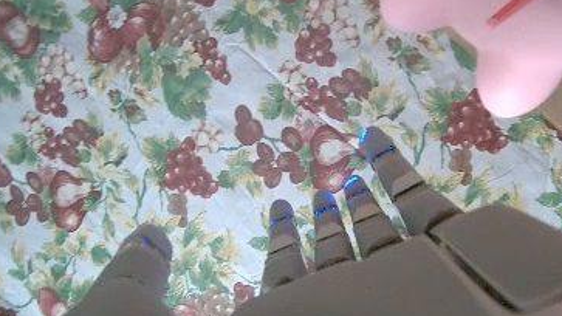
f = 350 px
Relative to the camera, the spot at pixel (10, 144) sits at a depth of 0.616 m.
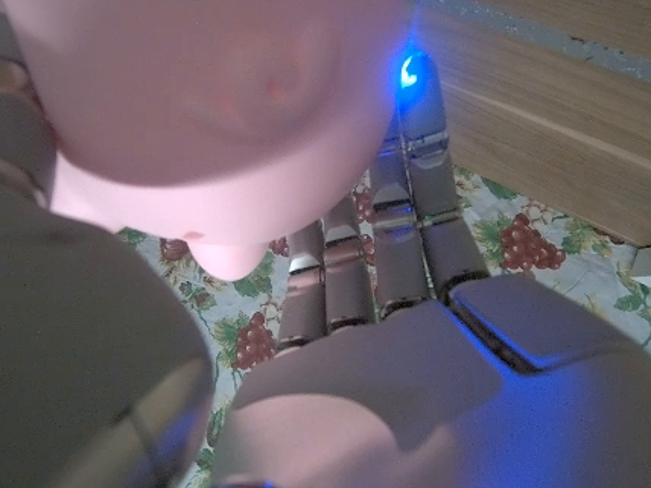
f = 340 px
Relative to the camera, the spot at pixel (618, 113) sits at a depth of 0.301 m.
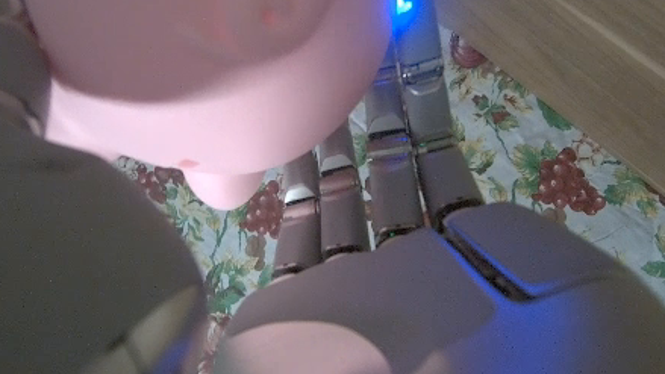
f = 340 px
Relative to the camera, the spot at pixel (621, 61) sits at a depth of 0.330 m.
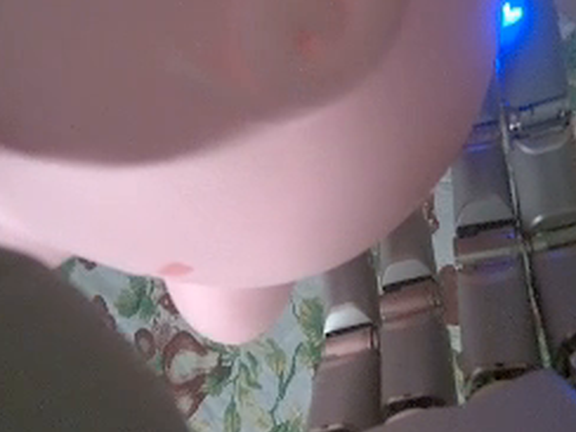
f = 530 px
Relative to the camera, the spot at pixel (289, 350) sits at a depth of 0.557 m.
